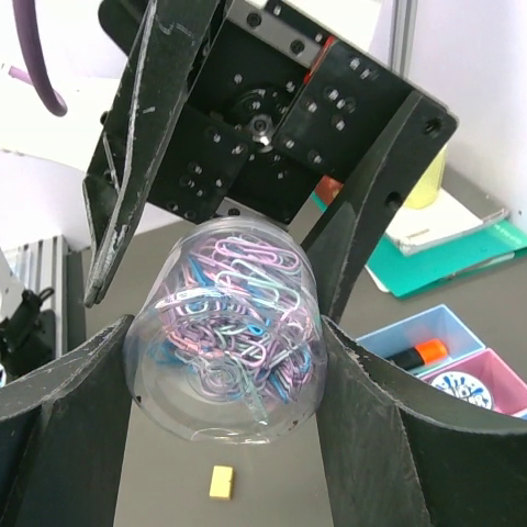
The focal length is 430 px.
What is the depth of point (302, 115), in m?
0.179
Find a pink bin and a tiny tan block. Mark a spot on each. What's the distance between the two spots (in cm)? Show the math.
Pink bin: at (513, 397), depth ~ 45.8 cm
Tiny tan block: at (222, 474), depth ~ 48.4 cm
Offset across the image ~ 32.8 cm
Depth offset = 48.4 - 45.8 = 2.6 cm
Straight-line distance = sqrt(offset across the image**2 + depth offset**2) = sqrt(32.8**2 + 2.6**2) = 32.9 cm
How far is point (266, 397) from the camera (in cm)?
11.4
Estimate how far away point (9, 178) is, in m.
0.771
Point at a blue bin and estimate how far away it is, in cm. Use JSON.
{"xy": [437, 323], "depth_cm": 53.9}
